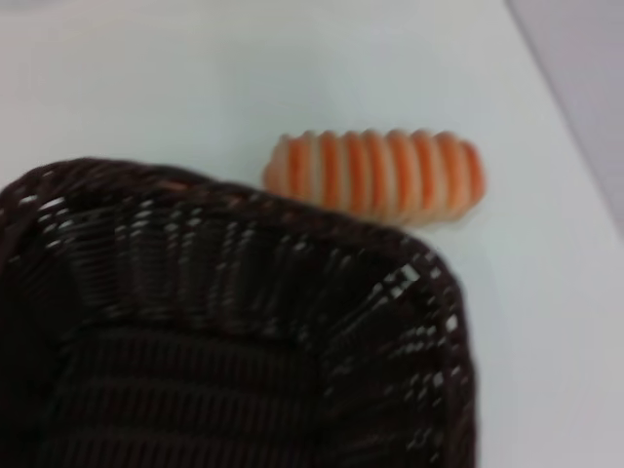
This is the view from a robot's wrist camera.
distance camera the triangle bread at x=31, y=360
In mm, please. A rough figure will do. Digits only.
Not visible.
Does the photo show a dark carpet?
No.
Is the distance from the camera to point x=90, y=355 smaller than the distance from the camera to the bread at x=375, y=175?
Yes.
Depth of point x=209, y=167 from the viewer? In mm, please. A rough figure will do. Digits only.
376
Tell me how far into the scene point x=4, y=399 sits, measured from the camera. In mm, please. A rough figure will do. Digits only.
259
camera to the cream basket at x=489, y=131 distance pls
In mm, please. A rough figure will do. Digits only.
Not found.
